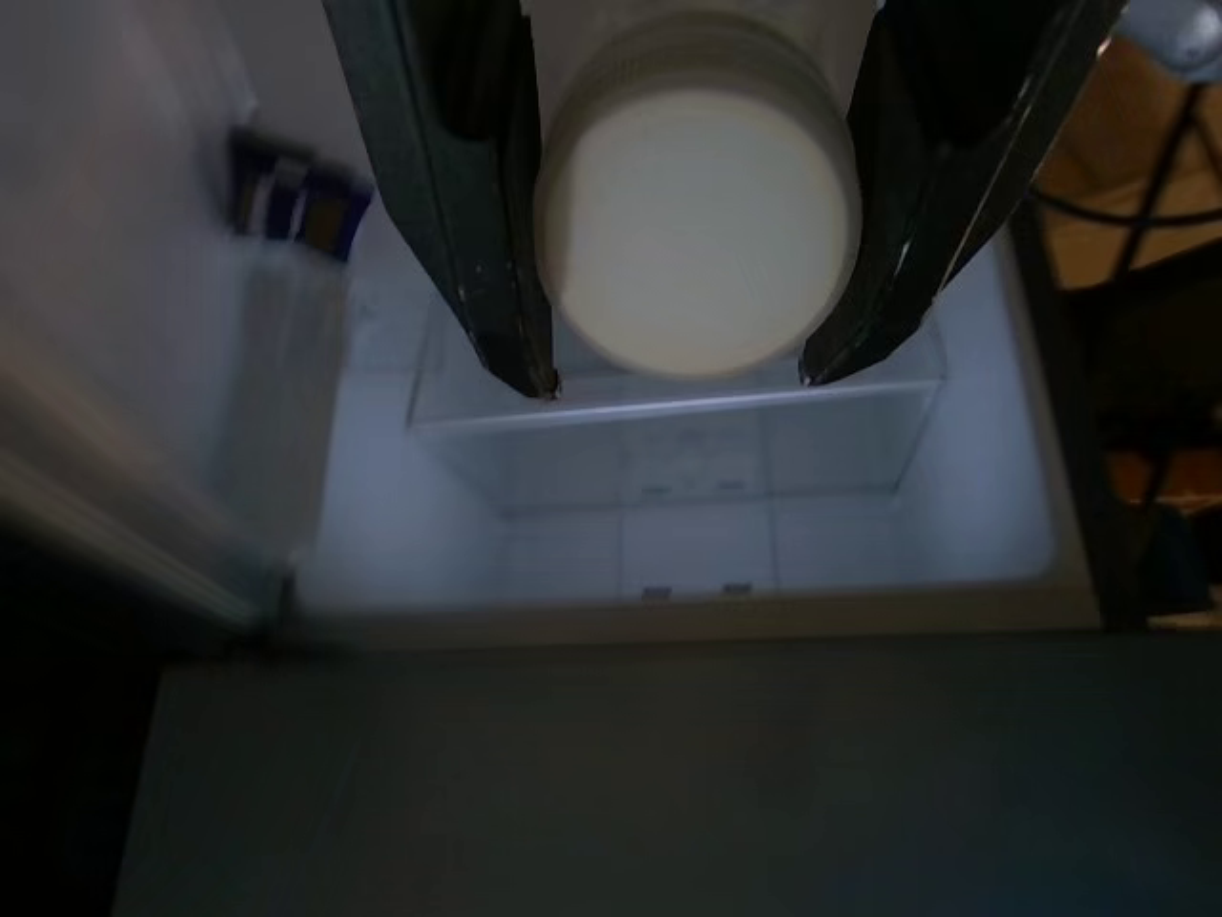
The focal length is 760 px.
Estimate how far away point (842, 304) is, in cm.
9.2
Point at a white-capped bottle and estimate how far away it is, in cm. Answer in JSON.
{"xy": [697, 197], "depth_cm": 7.7}
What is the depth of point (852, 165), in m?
0.077
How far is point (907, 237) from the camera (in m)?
0.076
